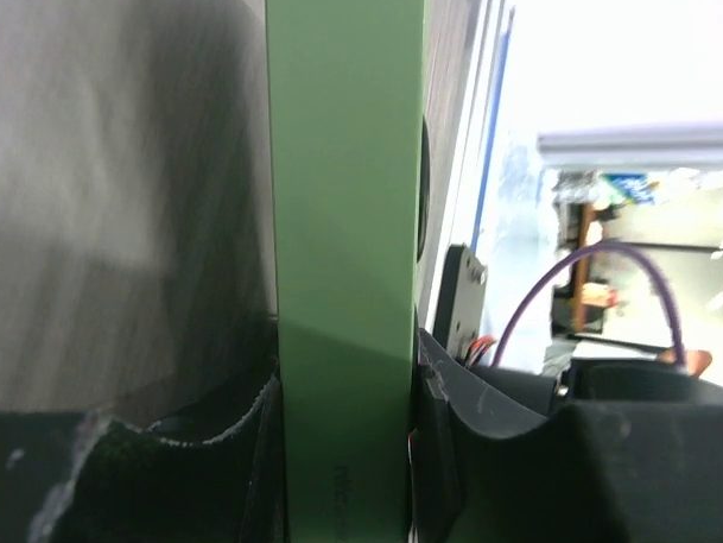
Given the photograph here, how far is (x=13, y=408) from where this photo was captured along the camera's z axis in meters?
0.080

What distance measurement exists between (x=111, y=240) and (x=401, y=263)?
0.058 meters

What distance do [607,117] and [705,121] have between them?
0.301 feet

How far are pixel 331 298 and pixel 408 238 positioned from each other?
20mm

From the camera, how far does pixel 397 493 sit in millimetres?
110

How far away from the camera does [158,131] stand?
100 mm

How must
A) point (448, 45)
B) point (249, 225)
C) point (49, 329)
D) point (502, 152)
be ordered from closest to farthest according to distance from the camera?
point (49, 329) → point (249, 225) → point (448, 45) → point (502, 152)

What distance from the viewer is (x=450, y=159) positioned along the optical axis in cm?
28.0

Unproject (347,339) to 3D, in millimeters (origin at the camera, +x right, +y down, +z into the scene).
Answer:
(-3, 14, 100)

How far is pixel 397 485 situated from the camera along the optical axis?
10.9cm

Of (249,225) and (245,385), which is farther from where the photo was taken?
(249,225)

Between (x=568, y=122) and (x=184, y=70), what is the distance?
0.496 m

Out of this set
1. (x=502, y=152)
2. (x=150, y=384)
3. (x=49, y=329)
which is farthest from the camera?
(x=502, y=152)

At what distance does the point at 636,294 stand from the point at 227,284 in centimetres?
247.2

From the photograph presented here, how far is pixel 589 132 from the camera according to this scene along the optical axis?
20.27 inches

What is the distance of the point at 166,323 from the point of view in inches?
4.18

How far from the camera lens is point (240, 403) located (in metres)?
0.094

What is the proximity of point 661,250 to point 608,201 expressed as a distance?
2170 mm

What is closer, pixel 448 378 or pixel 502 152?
pixel 448 378

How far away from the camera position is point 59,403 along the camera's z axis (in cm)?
8.6

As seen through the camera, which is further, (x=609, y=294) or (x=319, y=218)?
(x=609, y=294)

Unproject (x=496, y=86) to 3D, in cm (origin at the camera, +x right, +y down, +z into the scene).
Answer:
(10.1, -13.8, 34.5)

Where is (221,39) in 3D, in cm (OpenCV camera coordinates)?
(-3.4, -5.6, 11.3)
